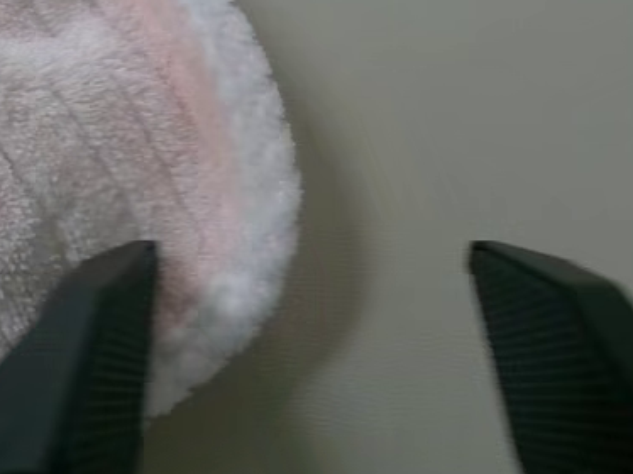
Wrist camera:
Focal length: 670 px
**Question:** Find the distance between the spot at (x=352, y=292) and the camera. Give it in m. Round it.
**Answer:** 0.11 meters

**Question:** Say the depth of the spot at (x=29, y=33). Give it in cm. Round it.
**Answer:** 10 centimeters

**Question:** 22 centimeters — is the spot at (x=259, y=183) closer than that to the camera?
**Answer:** yes

